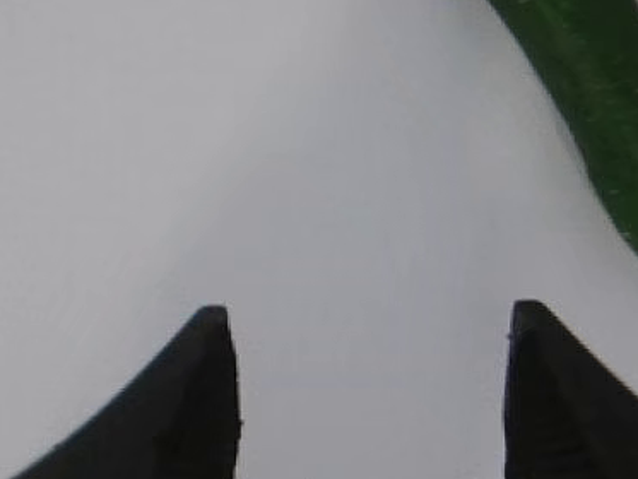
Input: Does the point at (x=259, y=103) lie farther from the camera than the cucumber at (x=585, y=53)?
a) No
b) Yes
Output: b
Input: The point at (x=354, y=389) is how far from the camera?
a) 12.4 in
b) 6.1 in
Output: a
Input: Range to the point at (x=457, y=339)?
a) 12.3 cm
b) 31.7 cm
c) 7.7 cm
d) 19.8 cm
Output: b
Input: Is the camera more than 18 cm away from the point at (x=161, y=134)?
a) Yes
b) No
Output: a
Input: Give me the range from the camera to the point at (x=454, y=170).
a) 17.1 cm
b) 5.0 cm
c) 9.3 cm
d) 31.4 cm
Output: d
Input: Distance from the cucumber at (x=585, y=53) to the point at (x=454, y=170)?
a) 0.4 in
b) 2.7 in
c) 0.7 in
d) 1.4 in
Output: b
